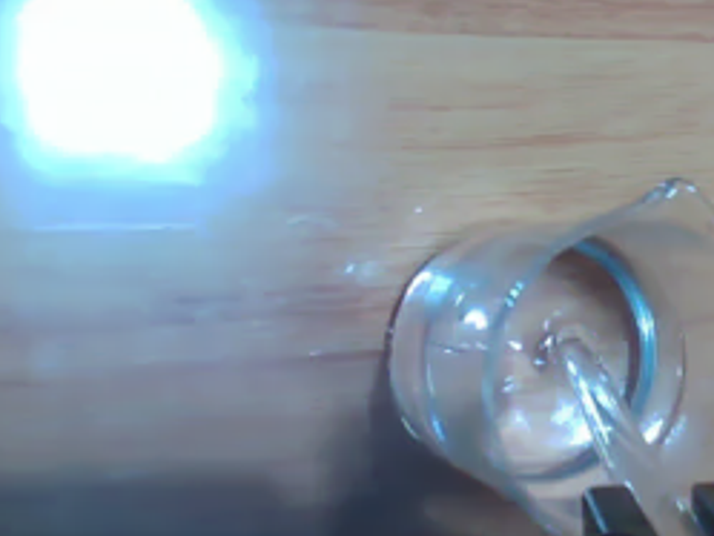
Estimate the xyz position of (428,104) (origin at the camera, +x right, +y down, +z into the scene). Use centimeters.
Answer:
(2.2, -5.1, 40.4)

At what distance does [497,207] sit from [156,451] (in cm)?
12.8

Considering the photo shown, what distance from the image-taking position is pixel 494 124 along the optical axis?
40.9 cm

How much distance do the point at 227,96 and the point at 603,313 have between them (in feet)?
0.439

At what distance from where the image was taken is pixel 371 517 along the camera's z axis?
40.3 centimetres

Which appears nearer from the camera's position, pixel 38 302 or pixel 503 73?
pixel 38 302

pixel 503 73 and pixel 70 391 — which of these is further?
pixel 503 73

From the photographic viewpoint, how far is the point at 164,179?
0.387 m

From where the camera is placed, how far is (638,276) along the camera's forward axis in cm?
37.6

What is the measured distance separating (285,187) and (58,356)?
82 millimetres

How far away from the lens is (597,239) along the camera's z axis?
1.240 feet

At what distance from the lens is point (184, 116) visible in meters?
0.388

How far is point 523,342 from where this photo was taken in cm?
40.1

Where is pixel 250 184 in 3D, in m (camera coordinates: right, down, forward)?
(-0.032, -0.025, 0.393)

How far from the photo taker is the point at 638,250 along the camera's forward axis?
36.9cm

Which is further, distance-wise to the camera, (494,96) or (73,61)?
(494,96)

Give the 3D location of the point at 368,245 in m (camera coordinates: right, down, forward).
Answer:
(0.004, -0.007, 0.401)

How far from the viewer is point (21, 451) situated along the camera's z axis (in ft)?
1.250

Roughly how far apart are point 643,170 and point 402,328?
0.327 feet

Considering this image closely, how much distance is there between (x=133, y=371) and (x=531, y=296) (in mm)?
123

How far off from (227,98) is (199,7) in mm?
28
